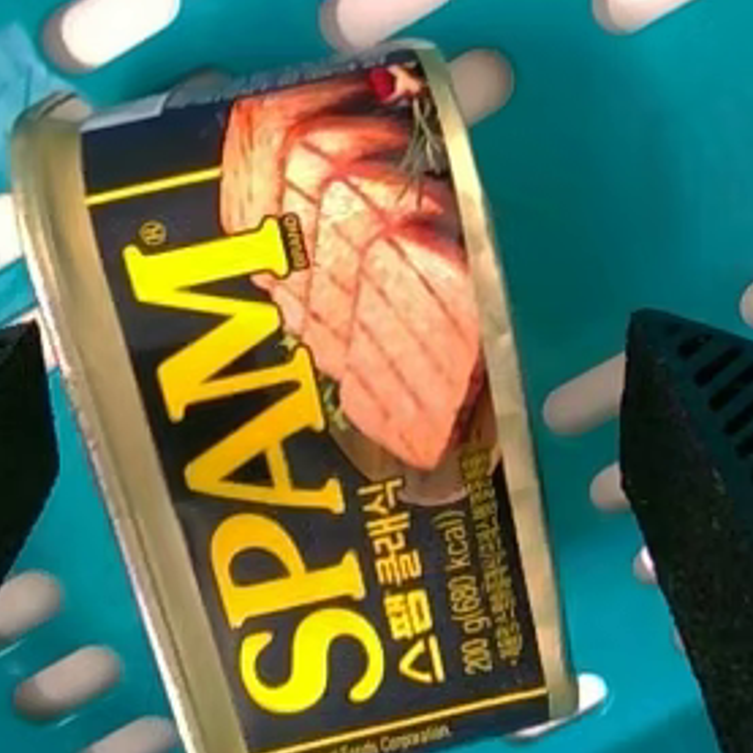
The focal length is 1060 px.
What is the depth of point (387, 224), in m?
0.117
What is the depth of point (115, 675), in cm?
19.2
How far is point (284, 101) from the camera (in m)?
0.118
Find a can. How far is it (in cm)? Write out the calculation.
Position in the image: (265, 256)
Edges: (96, 473), (517, 365)
Size in pixels = sqrt((517 - 96)^2 + (473 - 365)^2) = 435 px
Real size: about 5.0 cm
Depth = focal length * real size / size in pixels = 1060 * 5.0 / 435 = 12.2 cm
